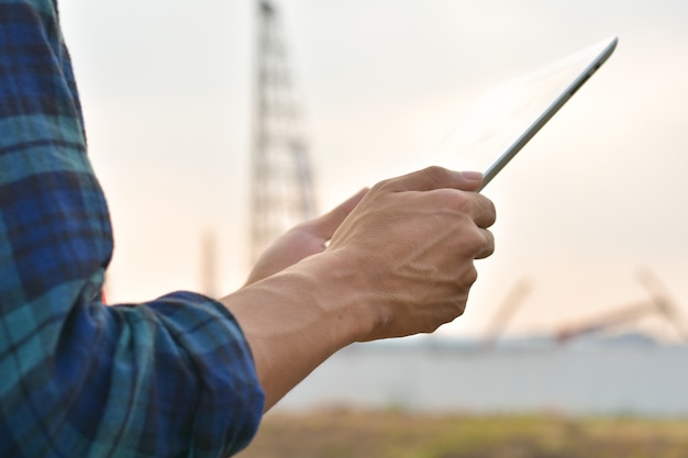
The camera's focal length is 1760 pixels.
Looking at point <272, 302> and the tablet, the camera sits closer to point <272, 302>.
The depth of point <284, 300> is 1.131 m.
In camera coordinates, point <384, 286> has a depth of 1.181 m.
